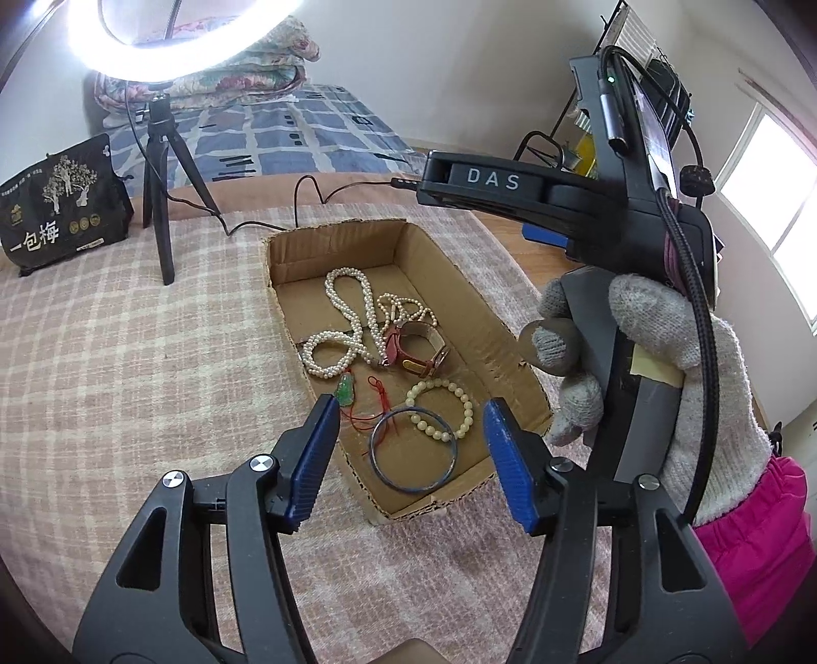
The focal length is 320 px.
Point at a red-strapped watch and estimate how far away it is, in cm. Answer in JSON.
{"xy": [412, 328], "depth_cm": 30.8}
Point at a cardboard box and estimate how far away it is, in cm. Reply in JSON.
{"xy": [401, 261], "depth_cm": 36.6}
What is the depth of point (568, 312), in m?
0.146
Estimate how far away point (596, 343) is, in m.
0.126
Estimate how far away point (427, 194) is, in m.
0.136
